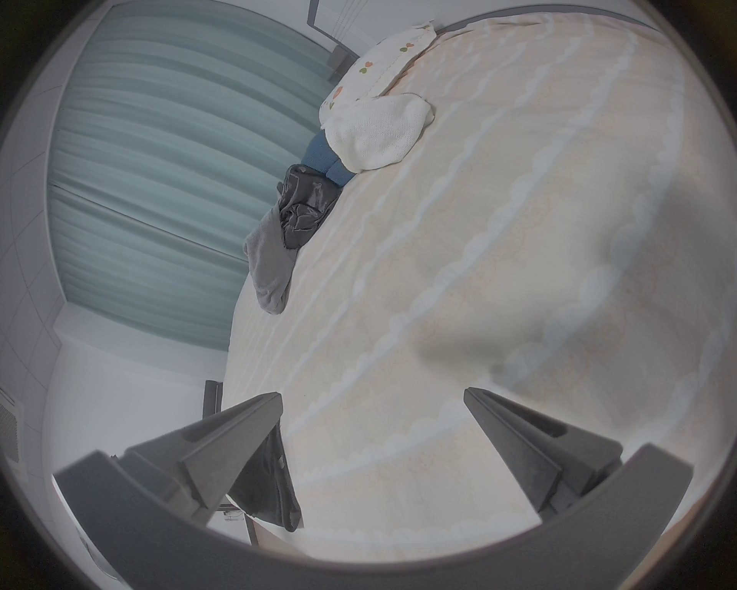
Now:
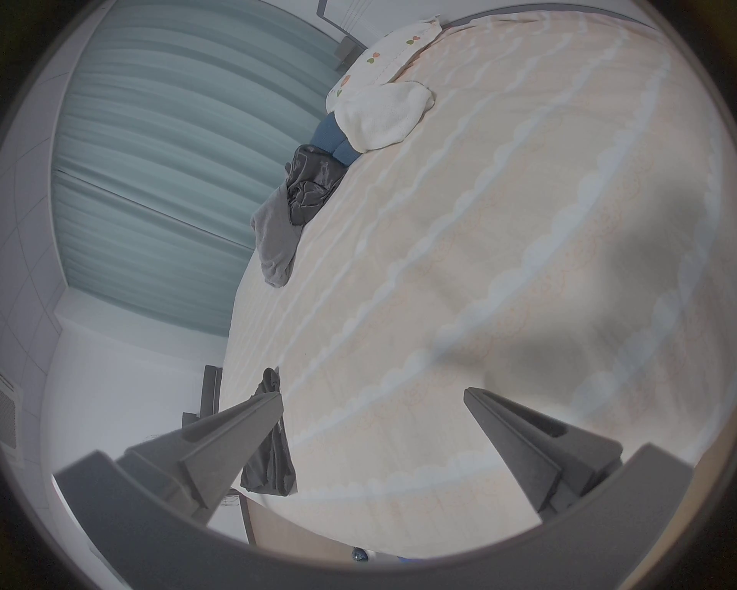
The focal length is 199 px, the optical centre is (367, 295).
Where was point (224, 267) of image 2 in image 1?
[223, 283]
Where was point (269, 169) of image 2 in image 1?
[266, 185]
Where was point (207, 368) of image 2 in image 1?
[208, 383]
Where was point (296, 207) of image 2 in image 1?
[289, 231]
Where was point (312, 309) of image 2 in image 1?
[310, 348]
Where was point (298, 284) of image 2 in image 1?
[294, 315]
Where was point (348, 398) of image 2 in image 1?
[351, 452]
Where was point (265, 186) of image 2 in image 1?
[262, 203]
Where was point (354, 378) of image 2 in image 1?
[356, 434]
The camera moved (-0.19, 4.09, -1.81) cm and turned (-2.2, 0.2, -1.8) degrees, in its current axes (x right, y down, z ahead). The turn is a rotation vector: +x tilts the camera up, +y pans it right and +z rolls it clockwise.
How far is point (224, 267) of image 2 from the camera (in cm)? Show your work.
In image 1: (223, 283)
Lens distortion: too large to triangulate
Estimated depth ≈ 164.8 cm
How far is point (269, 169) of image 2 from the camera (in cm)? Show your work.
In image 1: (266, 185)
Lens distortion: too large to triangulate
Estimated depth ≈ 119.4 cm
